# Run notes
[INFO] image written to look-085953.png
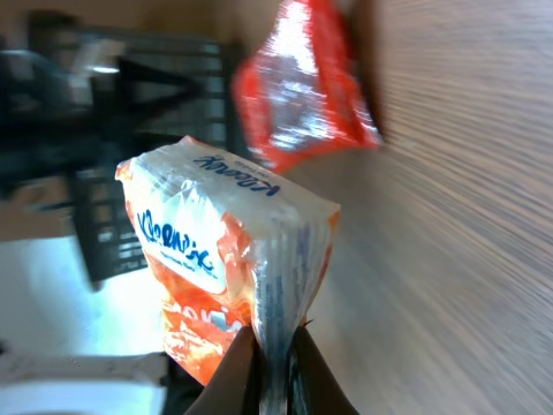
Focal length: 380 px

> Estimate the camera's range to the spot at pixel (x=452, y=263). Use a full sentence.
The picture puts the spot at pixel (x=452, y=263) at a depth of 6.5 inches.
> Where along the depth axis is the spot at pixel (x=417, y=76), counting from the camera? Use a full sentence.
The distance from the camera to the spot at pixel (x=417, y=76) is 6.8 inches.
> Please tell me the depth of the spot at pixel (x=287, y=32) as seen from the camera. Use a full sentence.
The spot at pixel (x=287, y=32) is at a depth of 9.3 inches.
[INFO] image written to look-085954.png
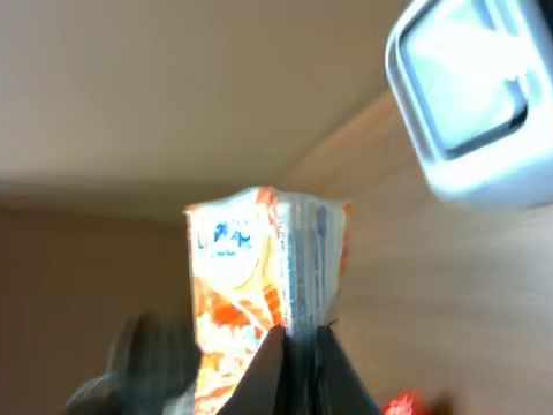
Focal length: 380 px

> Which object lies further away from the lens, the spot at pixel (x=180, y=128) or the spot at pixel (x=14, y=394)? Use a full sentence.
Of the pair the spot at pixel (x=180, y=128) and the spot at pixel (x=14, y=394), the one farther out is the spot at pixel (x=14, y=394).
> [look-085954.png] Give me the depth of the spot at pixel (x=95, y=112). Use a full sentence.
The spot at pixel (x=95, y=112) has a depth from the camera of 19.3 inches.
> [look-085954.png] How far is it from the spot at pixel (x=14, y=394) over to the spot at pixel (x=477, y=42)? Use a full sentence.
The straight-line distance between the spot at pixel (x=14, y=394) and the spot at pixel (x=477, y=42) is 39.3 inches.
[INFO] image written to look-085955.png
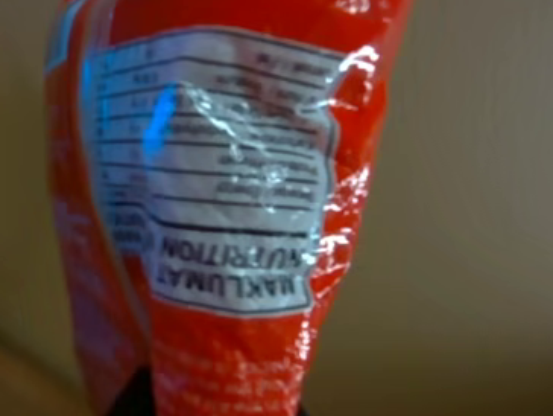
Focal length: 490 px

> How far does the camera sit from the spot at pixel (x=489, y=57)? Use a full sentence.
The estimated depth of the spot at pixel (x=489, y=57) from the camera is 9.3 inches.
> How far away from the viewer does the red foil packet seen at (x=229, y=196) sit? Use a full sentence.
From the viewpoint of this photo, the red foil packet seen at (x=229, y=196) is 2.4 inches away.
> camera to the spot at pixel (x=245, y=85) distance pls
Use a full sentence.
Looking through the camera, the spot at pixel (x=245, y=85) is about 2.4 inches away.
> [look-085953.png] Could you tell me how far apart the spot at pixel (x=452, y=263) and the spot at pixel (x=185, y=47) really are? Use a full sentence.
Measured in 3D, the distance from the spot at pixel (x=452, y=263) to the spot at pixel (x=185, y=47) is 18.5 inches.
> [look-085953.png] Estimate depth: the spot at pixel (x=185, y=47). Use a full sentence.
The range from the camera to the spot at pixel (x=185, y=47) is 20.1 inches.
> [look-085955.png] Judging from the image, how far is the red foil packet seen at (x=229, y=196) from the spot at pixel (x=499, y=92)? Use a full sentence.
The distance from the red foil packet seen at (x=229, y=196) to the spot at pixel (x=499, y=92) is 9.0 inches.
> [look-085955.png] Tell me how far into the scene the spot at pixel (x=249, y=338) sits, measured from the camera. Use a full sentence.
The z-distance from the camera to the spot at pixel (x=249, y=338) is 2.5 inches.
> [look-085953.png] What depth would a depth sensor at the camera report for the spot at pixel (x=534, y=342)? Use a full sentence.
The spot at pixel (x=534, y=342) appears at a camera distance of 5.0 inches.
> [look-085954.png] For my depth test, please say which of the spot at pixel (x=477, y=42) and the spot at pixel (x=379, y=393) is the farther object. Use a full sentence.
Of the spot at pixel (x=477, y=42) and the spot at pixel (x=379, y=393), the more distant from the viewpoint is the spot at pixel (x=379, y=393).
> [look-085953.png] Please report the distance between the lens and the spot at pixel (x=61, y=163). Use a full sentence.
The spot at pixel (x=61, y=163) sits 13.1 inches from the camera.
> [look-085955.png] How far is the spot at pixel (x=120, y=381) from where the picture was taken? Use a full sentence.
The camera sees the spot at pixel (x=120, y=381) at a depth of 3.5 inches.
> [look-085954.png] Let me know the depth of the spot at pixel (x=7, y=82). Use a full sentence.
The camera sees the spot at pixel (x=7, y=82) at a depth of 16.5 inches.
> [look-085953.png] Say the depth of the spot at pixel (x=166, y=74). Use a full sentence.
From where the picture was taken, the spot at pixel (x=166, y=74) is about 12.9 inches away.
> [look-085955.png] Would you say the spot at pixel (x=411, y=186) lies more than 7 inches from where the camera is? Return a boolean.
true
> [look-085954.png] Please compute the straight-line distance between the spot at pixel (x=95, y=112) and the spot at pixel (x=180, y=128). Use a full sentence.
A string stretched from the spot at pixel (x=95, y=112) to the spot at pixel (x=180, y=128) would measure 4.1 inches.
